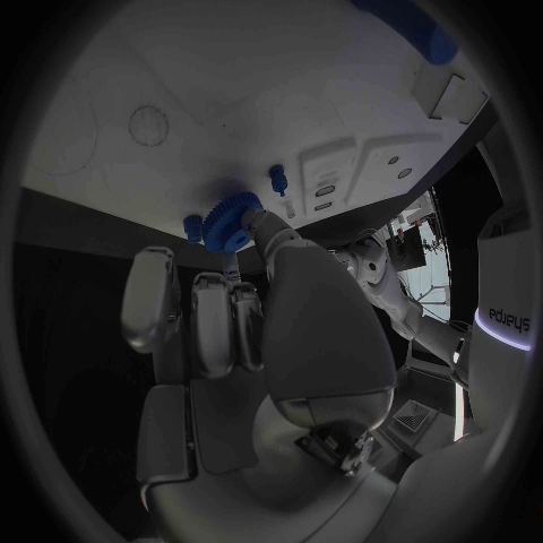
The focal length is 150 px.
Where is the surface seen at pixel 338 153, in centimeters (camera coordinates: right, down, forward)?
(6.0, -7.9, 10.5)

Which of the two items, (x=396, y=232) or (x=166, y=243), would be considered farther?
(x=396, y=232)

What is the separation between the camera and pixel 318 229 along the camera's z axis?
326 mm

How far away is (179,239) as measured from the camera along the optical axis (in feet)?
0.634

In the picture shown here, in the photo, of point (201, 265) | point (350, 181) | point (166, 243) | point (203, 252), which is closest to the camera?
point (350, 181)

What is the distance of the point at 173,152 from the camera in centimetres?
7.5

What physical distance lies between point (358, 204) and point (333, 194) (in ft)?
0.304

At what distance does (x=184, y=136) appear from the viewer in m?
0.069

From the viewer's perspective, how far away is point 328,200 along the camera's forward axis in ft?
0.599

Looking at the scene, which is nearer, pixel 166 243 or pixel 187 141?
pixel 187 141

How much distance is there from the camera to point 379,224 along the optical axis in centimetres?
42.9

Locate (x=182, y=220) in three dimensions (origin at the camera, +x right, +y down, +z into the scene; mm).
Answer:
(-95, -45, 150)

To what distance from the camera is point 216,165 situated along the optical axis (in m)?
0.101

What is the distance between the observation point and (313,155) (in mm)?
108

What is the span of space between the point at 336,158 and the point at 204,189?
0.119 m

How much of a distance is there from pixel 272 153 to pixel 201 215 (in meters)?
0.094

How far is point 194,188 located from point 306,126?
0.097m

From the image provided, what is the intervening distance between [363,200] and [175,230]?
0.283 meters

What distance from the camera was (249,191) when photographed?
0.144 metres

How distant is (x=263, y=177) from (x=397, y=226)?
176.8 cm

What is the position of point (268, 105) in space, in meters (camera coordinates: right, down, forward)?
(0.001, -0.077, 0.068)

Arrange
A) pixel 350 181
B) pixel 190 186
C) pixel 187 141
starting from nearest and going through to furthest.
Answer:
pixel 187 141 < pixel 190 186 < pixel 350 181

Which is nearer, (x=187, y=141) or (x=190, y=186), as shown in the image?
(x=187, y=141)
